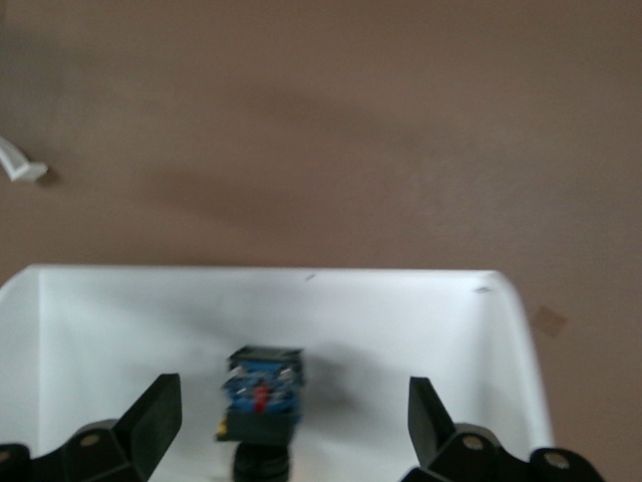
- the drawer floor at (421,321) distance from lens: 21 cm
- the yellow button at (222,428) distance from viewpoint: 19 cm
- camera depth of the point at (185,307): 22 cm
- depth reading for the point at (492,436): 16 cm
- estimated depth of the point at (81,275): 22 cm
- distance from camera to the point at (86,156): 43 cm
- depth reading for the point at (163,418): 13 cm
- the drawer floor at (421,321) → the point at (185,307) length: 13 cm
